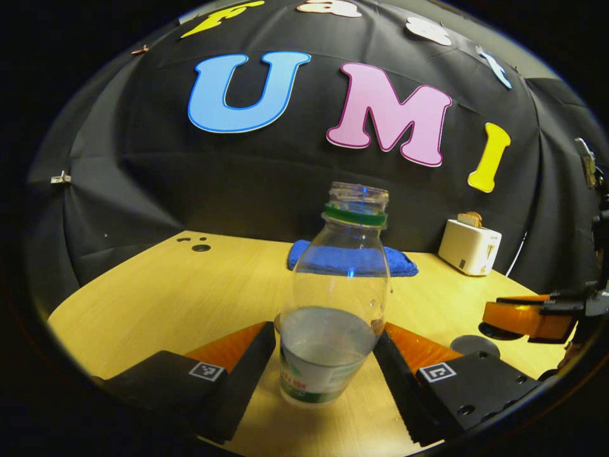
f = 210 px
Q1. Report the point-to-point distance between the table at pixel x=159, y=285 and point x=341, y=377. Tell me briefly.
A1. Around 355 mm, point to point.

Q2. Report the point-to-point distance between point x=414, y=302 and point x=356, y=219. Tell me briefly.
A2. Around 372 mm, point to point.

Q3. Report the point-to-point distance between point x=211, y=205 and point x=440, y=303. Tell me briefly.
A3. Around 645 mm, point to point.

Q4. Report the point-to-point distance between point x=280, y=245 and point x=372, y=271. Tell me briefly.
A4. Around 493 mm, point to point.

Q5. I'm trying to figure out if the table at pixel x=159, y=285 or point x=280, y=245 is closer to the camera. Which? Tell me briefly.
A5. The table at pixel x=159, y=285 is nearer.

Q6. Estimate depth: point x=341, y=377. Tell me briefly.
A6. The depth is 96 mm.

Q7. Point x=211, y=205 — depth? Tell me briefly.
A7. I'd say 542 mm.

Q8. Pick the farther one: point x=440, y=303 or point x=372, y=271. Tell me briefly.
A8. The farther one is point x=440, y=303.

